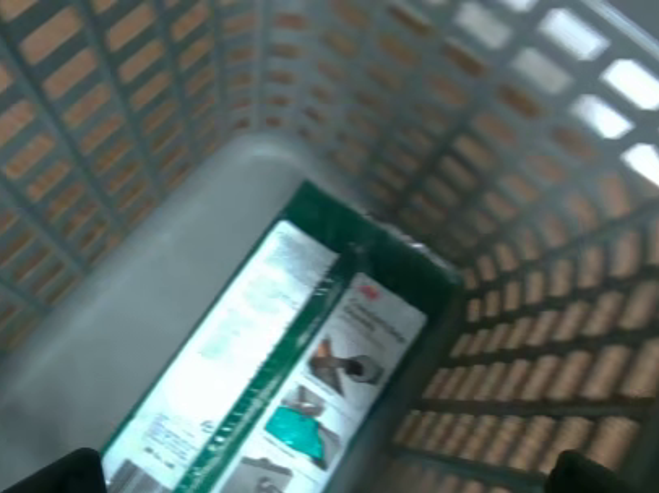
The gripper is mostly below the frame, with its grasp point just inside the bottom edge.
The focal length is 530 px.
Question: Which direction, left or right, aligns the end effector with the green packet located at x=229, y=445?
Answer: left

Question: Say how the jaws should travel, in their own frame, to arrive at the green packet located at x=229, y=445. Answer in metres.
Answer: 0.059 metres to the left, 0.167 metres down, 0.192 metres forward

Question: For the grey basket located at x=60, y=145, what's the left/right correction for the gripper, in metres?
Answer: 0.120 metres to the left

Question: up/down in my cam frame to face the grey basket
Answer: up

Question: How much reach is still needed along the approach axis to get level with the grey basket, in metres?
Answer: approximately 0.176 metres

